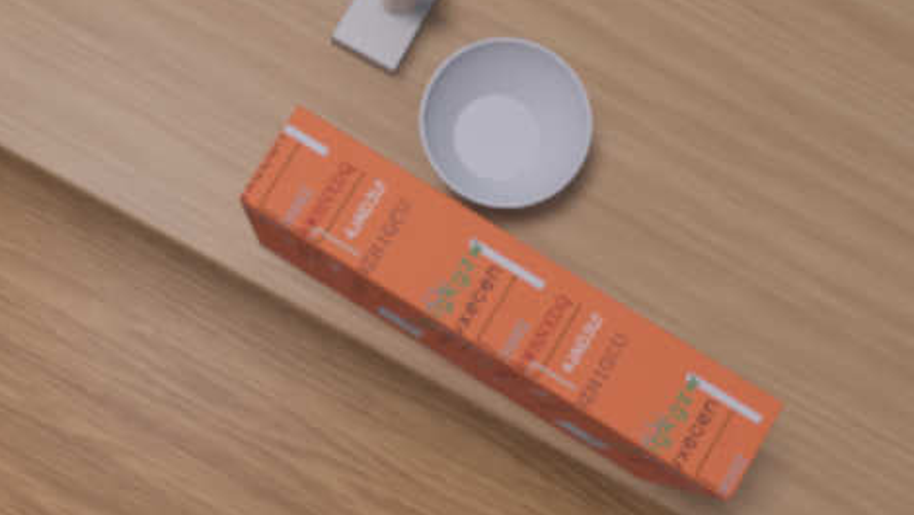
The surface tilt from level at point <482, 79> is 52°.
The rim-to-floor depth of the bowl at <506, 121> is 3 centimeters.
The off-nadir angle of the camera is 11°.
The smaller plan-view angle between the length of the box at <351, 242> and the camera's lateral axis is 31°.
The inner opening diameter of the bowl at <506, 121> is 9 centimeters.
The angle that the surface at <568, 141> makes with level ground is 57°.
